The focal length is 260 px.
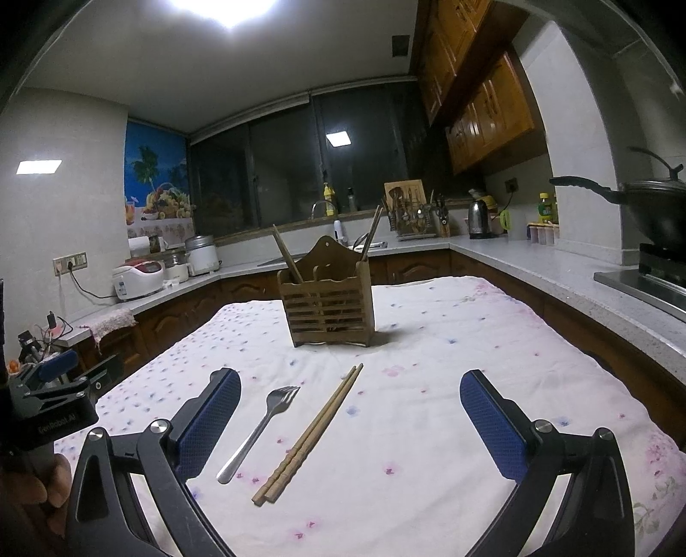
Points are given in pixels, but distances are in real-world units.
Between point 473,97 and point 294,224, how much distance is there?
161.2 centimetres

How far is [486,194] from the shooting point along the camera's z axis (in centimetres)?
189.6

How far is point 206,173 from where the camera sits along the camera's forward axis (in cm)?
217.8

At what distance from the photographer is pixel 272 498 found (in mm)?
164

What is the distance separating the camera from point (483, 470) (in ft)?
0.52

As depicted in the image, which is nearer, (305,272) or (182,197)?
(305,272)

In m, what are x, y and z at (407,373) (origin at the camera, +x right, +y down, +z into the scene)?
(0.080, 0.108, 0.336)

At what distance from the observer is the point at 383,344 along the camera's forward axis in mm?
436

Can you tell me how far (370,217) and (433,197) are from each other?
0.51 m

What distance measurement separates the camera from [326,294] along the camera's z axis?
1.445 feet

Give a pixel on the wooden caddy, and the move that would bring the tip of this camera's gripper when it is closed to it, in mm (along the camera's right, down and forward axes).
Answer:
(327,310), offset (-34, -6, 318)

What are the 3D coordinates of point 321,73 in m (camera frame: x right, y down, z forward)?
(-0.210, -1.796, 1.597)

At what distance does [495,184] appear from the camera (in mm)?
1734

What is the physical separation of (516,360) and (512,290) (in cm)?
42.9

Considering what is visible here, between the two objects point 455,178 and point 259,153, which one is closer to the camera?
point 455,178

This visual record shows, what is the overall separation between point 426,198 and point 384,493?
7.009 feet

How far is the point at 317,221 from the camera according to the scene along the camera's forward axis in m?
2.01

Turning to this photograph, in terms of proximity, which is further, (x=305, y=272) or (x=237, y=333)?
(x=237, y=333)
